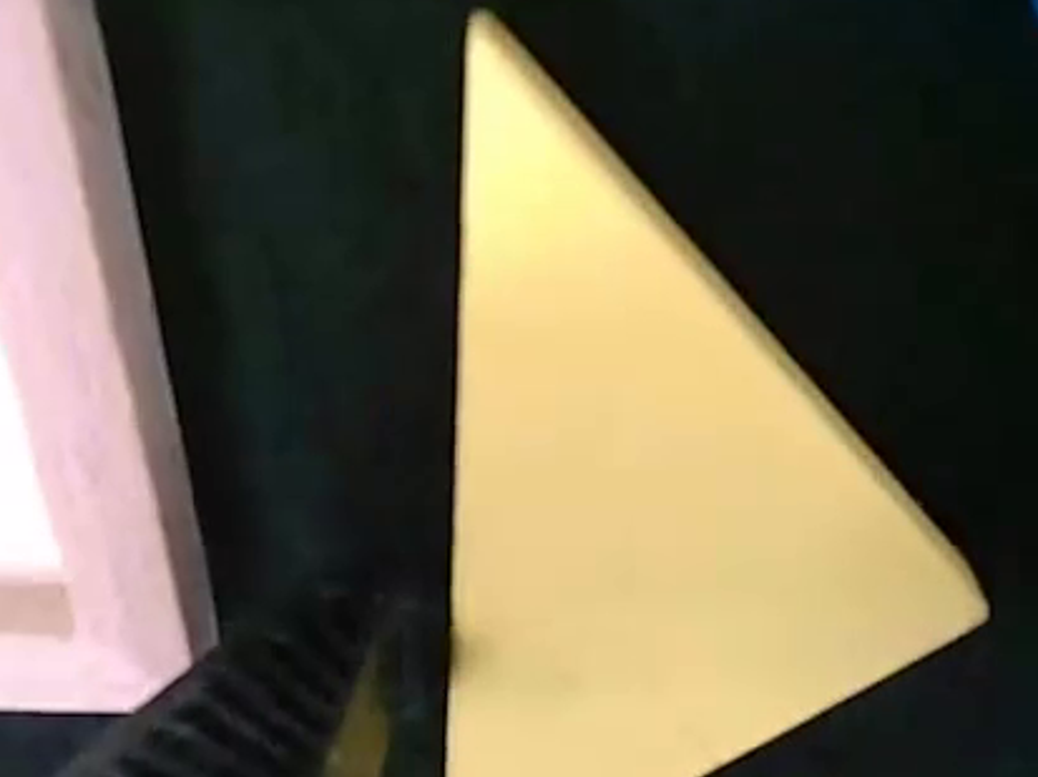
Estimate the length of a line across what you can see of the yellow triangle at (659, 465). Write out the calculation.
Real span ≈ 4.0 cm
Opposite edges: (455, 459), (887, 472)
Apparent span = sqrt((887 - 455)^2 + (472 - 459)^2) = 432 px
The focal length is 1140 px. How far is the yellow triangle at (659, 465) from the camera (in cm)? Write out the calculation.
Depth = focal length * real span / apparent span = 1140 * 4.0 / 432 = 10.6 cm
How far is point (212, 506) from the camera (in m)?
0.111
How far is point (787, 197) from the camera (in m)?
0.092
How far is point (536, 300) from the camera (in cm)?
9.7
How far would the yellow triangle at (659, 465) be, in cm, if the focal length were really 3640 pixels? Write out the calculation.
Depth = focal length * real span / apparent span = 3640 * 4.0 / 432 = 33.7 cm
